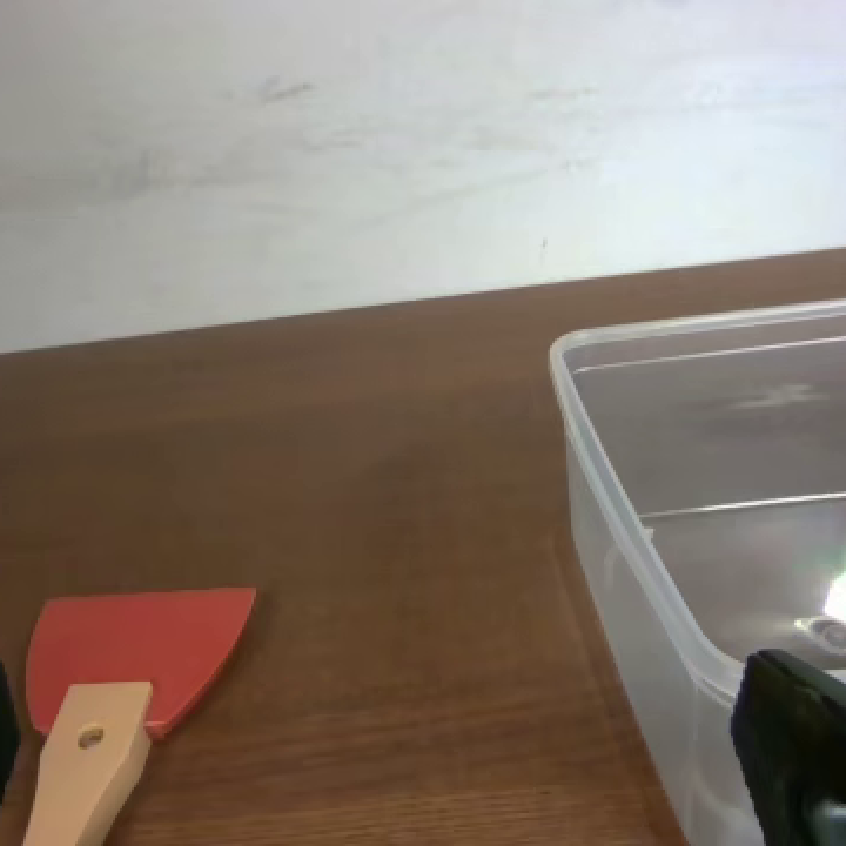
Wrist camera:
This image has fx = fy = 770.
Prompt: how far do I still have to push forward to be even with the screwed cream handle seen at column 92, row 755
1) 11.9 centimeters
2) 34.4 centimeters
3) 58.4 centimeters
4) 20.3 centimeters
Response: 1

Prompt: Need the vertical delta between the gripper's pointing axis and the screwed cream handle seen at column 92, row 755 in tool coordinates.
1) 15.2 centimeters up
2) 15.2 centimeters down
Response: 2

Prompt: Before grasping the screwed cream handle seen at column 92, row 755, should you move the gripper right?
1) No
2) Yes
Response: 1

